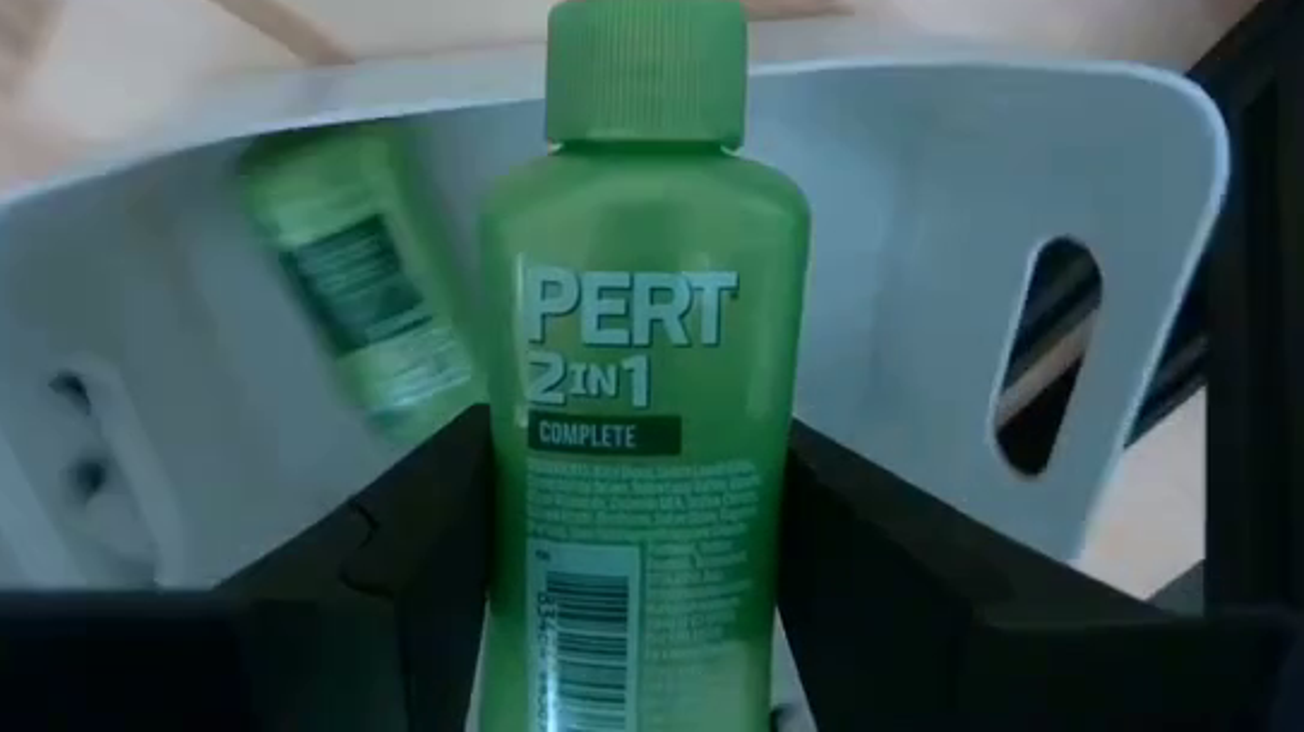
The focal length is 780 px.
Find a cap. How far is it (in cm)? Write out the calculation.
Position in the image: (647, 46)
Edge pixels: (549, 64), (746, 69)
Size in pixels = sqrt((746 - 549)^2 + (69 - 64)^2) = 197 px
True size ≈ 2.1 cm
Depth = focal length * true size / size in pixels = 780 * 2.1 / 197 = 8.3 cm
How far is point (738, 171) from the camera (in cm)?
8.1
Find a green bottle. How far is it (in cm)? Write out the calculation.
Position in the image: (647, 229)
Edge pixels: (486, 361), (793, 361)
Size in pixels = 793 - 486 = 307 px
True size ≈ 3.3 cm
Depth = focal length * true size / size in pixels = 780 * 3.3 / 307 = 8.4 cm
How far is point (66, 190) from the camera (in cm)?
11.3
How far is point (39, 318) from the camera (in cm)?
13.8
